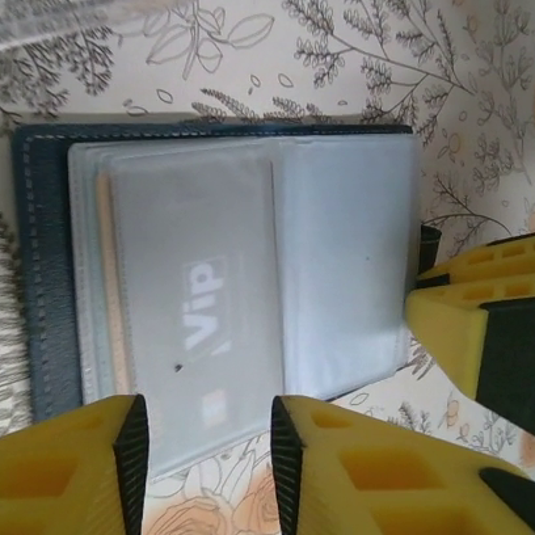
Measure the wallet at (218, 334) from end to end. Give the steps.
Real span ≈ 10.3 cm
Edge pixels: (215, 125), (221, 449)
Apparent span = √((221 - 215)² + (449 - 125)²) = 324 px
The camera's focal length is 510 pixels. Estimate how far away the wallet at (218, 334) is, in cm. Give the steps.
Depth = focal length · real span / apparent span = 510 · 10.3 / 324 = 16.2 cm
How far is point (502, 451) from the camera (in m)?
0.29
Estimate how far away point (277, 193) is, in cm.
16.4
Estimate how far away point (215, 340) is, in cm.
15.6
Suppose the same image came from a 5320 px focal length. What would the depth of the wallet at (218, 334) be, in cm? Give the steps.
Depth = focal length · real span / apparent span = 5320 · 10.3 / 324 = 169.1 cm
